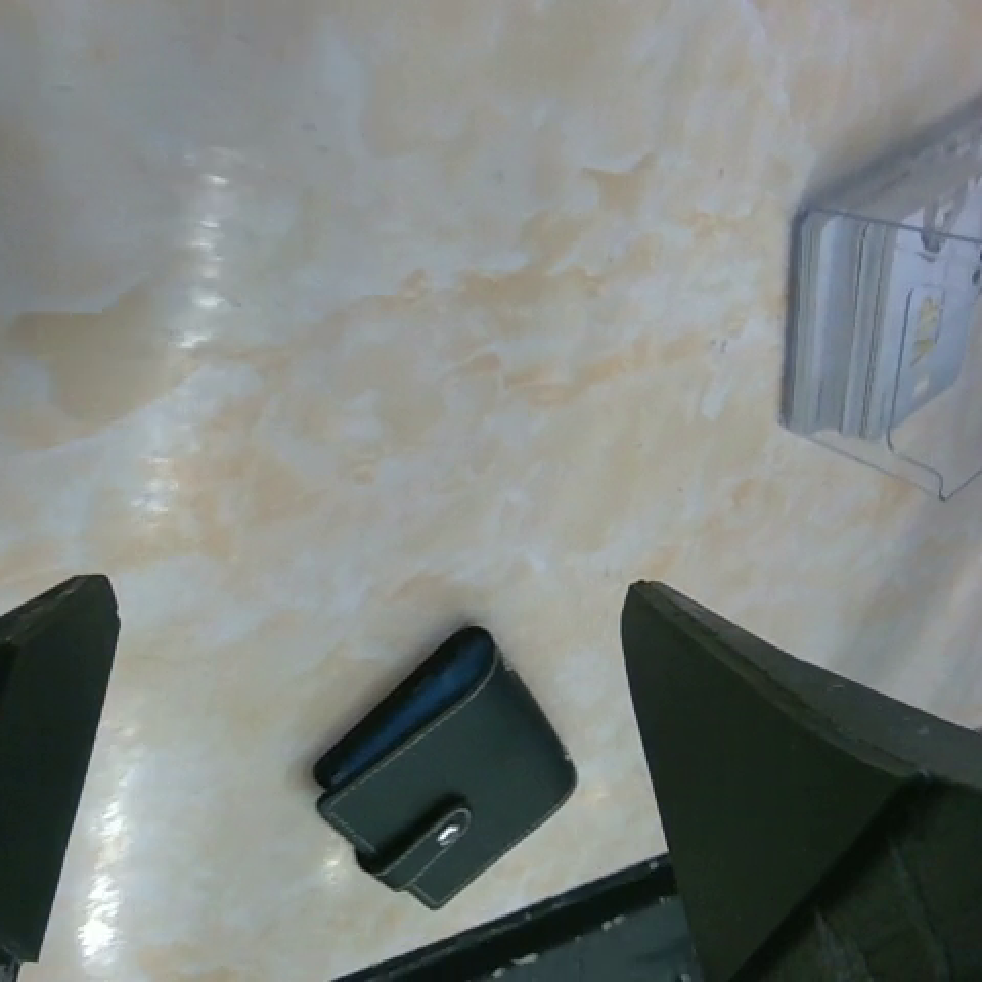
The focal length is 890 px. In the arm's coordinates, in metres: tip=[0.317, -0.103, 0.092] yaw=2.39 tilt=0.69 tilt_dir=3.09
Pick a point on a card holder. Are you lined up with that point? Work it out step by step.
Card holder: pixel (447, 776)
Going straight down, the gripper lands at: (187, 452)
Gap right in the image ~ 0.076 m
Gap up in the image ~ -0.130 m
Image right, in the arm's axes = (cos(yaw), sin(yaw)) = (cos(2.39), sin(2.39)) = (-0.731, 0.683)
Image up, in the arm's axes = (-sin(yaw), cos(yaw)) = (-0.683, -0.731)
Move = gap right * image right + gap up * image up = 0.076 * (-0.731, 0.683) + (-0.130) * (-0.683, -0.731) = (0.033, 0.147) m
Goal = tip + move = (0.317, -0.103) + (0.033, 0.147) = (0.350, 0.044) m
Distance to move = sqrt(0.033**2 + 0.147**2) = 0.151 m
Lined up (within 0.02 m)? 0.151 >= 0.02, so no
